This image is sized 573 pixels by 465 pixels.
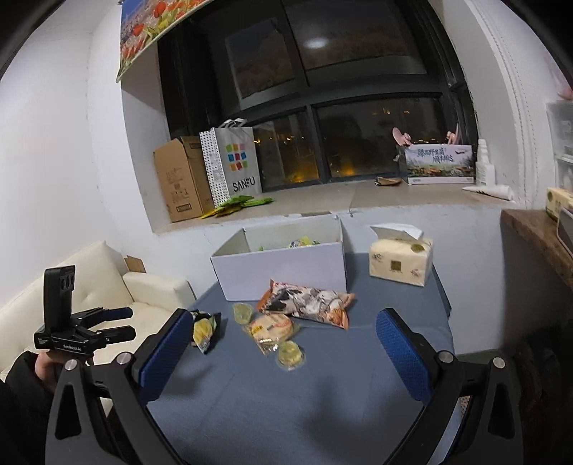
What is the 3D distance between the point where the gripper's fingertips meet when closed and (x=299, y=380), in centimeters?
21.4

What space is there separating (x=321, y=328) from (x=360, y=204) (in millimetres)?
377

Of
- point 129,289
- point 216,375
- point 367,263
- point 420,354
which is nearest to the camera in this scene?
point 420,354

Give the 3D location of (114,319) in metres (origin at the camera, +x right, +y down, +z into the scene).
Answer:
(-0.278, 0.119, 0.272)

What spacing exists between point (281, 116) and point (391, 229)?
945 millimetres

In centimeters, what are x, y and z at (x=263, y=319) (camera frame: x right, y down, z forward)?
(-3.6, 13.5, 39.8)

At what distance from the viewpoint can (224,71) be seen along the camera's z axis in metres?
1.215

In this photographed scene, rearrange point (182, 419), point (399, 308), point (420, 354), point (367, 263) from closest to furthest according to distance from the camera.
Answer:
point (420, 354) → point (182, 419) → point (399, 308) → point (367, 263)

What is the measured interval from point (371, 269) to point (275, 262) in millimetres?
215

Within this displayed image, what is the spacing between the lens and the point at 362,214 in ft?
1.818

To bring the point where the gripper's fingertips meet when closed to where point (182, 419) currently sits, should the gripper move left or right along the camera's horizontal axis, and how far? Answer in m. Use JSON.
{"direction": "left", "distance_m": 0.149}

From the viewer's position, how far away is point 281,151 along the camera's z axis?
1129mm

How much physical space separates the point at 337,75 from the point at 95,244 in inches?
65.45

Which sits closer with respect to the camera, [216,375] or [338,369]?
[338,369]

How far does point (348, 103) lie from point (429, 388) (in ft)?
3.791

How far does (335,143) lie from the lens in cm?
100.0

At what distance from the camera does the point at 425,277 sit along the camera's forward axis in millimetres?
378

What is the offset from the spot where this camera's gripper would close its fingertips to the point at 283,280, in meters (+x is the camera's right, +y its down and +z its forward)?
(0.000, 0.032, 0.327)

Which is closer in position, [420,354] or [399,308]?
[420,354]

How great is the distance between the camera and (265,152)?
1.166 m

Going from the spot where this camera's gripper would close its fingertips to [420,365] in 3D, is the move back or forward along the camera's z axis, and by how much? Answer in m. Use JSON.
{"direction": "back", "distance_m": 0.068}

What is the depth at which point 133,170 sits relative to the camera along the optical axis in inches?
32.69

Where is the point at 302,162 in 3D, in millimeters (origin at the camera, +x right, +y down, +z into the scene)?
(105, -456, 1113)

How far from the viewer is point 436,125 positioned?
2.447 feet

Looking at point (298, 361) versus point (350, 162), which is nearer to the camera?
point (298, 361)

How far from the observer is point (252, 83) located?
113.3 centimetres

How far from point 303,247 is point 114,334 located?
348 millimetres
